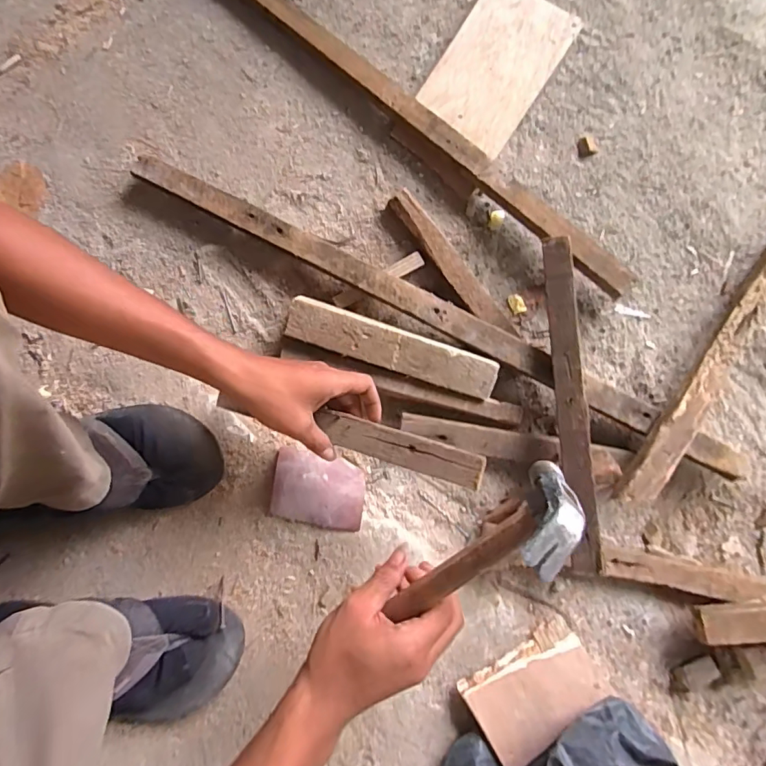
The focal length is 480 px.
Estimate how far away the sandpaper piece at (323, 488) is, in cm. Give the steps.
Opposite edges: (272, 478), (365, 498)
Actual size ≈ 10.4 cm
Size in pixels = √((365 − 272)² + (498 − 478)²) = 95 px
Depth = focal length × actual size ÷ size in pixels = 480 × 10.4 ÷ 95 = 52.5 cm
